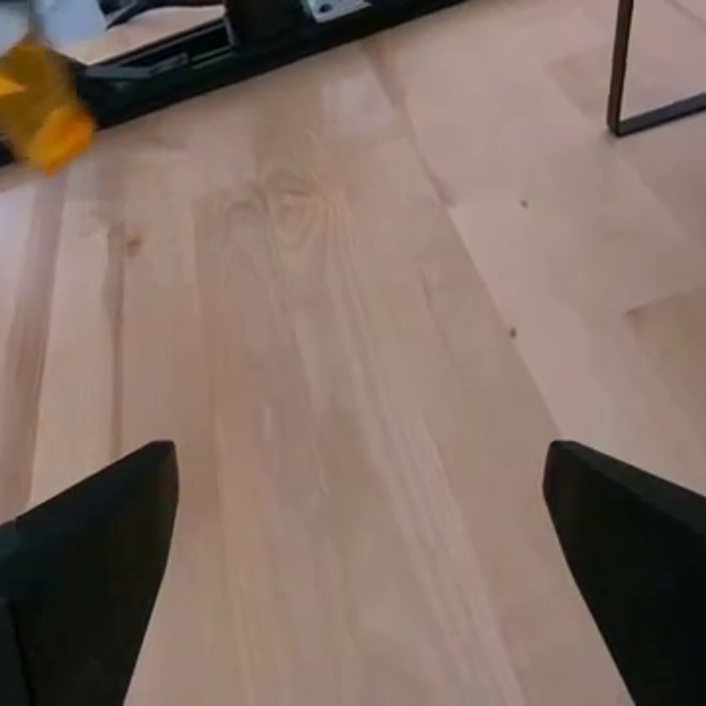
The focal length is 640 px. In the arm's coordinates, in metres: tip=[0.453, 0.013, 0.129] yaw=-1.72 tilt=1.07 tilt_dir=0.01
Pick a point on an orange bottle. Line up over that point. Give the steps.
Orange bottle: at (36, 99)
Spot straight below the gripper: (444, 661)
Offset right in the image ≈ -0.151 m
Offset up in the image ≈ 0.240 m
Image right, in the arm's axes = (cos(yaw), sin(yaw)) = (cos(-1.72), sin(-1.72)) = (-0.149, -0.989)
Image up, in the arm's axes = (-sin(yaw), cos(yaw)) = (0.989, -0.149)
Move = offset right · image right + offset up · image up = -0.151 · (-0.149, -0.989) + 0.240 · (0.989, -0.149) = (0.260, 0.114) m
Goal = tip + move = (0.453, 0.013) + (0.260, 0.114) = (0.713, 0.127) m
Distance to move = √(0.260² + 0.114²) = 0.284 m
Lined up before the move (within 0.02 m)? 0.284 ≥ 0.02, so no
